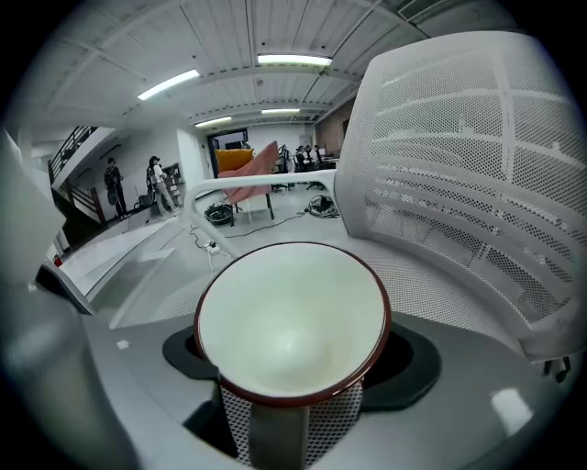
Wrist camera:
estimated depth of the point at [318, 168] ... 12ft
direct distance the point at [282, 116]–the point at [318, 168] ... 10ft
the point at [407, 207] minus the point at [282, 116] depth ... -13ft
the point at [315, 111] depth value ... 13ft
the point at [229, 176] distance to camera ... 4ft
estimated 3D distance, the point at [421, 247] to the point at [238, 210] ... 7ft
